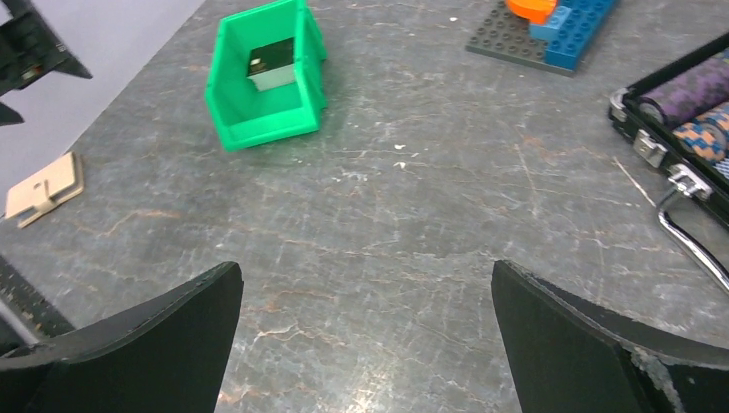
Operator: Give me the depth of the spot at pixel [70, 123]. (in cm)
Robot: That's 72.8 centimetres.
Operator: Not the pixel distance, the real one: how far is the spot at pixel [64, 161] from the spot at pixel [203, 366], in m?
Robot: It's about 0.647 metres.
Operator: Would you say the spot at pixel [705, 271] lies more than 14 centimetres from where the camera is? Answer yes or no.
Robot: yes
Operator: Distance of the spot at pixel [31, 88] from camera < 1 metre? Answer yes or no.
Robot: yes
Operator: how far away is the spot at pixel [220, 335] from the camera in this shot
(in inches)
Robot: About 5.0 inches from the camera.
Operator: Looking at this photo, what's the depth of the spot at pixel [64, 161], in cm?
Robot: Estimated at 62.2 centimetres.
